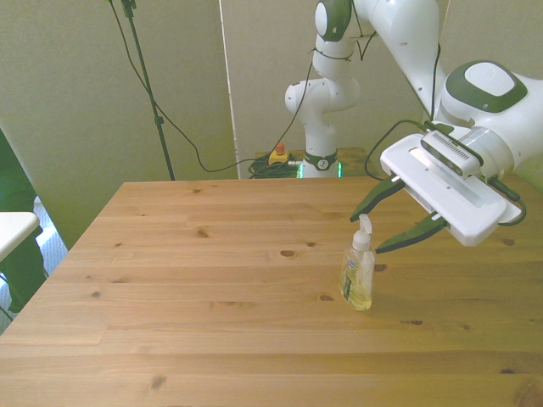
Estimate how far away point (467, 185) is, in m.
0.465
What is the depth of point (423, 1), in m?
0.593
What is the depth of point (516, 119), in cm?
45.8
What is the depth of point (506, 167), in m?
0.461
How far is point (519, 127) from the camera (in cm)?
45.5
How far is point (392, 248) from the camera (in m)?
0.482
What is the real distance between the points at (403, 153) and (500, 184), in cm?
14.0
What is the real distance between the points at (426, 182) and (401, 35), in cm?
31.3
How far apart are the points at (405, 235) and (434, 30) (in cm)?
41.2
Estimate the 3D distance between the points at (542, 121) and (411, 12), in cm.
30.0
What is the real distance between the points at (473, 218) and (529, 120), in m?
0.158
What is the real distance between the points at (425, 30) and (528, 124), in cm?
27.4
